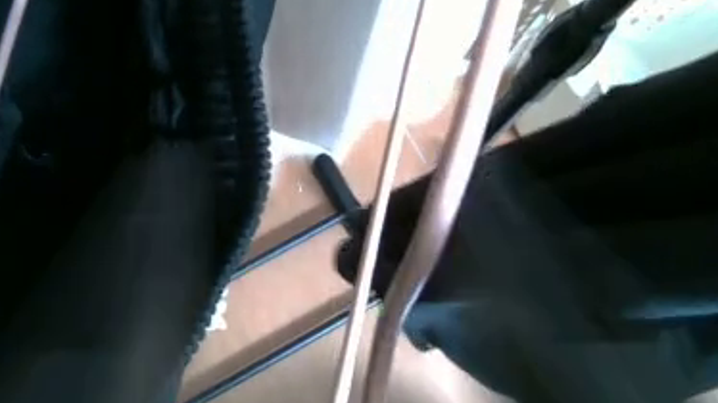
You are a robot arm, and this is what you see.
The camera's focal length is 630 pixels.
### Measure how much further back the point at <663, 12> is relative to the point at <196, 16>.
108.3 centimetres

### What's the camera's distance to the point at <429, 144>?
129.9 centimetres

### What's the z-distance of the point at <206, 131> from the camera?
20.2 centimetres

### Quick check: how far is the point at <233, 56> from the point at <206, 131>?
2.6 centimetres

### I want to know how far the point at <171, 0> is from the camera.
20.2 centimetres

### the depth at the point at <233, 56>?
19.8 centimetres

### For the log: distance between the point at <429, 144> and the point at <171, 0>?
111.6 centimetres

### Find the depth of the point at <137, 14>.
20.5 centimetres

